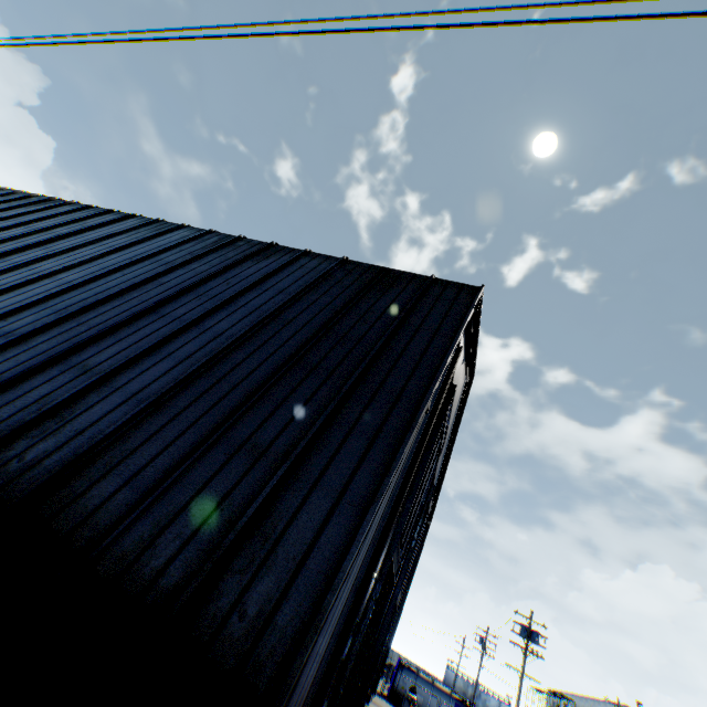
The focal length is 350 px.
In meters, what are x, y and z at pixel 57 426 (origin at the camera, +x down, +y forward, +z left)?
(1.24, 5.95, 4.97)

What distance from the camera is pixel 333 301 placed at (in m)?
9.33

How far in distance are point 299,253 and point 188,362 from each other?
5.74 metres

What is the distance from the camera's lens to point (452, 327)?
834 centimetres

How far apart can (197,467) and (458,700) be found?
38.6 m

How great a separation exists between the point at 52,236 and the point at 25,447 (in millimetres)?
11178

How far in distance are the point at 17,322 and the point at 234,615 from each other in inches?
354

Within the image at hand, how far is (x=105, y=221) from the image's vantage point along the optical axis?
1451 centimetres

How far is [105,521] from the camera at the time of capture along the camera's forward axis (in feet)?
15.3

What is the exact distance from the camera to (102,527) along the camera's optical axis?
4617mm

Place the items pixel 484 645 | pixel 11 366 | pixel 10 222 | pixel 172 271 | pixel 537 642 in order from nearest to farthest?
pixel 11 366
pixel 172 271
pixel 10 222
pixel 537 642
pixel 484 645

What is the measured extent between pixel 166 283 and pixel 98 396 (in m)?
4.60

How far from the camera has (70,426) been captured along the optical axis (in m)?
5.95

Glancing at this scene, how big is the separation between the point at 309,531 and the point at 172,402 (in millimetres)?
3557

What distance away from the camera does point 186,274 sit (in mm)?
10586

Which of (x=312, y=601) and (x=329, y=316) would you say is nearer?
(x=312, y=601)

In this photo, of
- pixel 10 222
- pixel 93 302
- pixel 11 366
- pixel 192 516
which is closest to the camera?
pixel 192 516

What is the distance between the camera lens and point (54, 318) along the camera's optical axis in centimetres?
841

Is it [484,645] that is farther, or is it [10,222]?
[484,645]

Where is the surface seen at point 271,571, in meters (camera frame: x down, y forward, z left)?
(2.60, 4.21, 0.98)

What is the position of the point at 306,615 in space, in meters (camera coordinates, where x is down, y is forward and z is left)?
(2.87, 3.86, 0.51)

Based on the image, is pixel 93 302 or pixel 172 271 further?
pixel 172 271

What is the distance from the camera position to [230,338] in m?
7.98
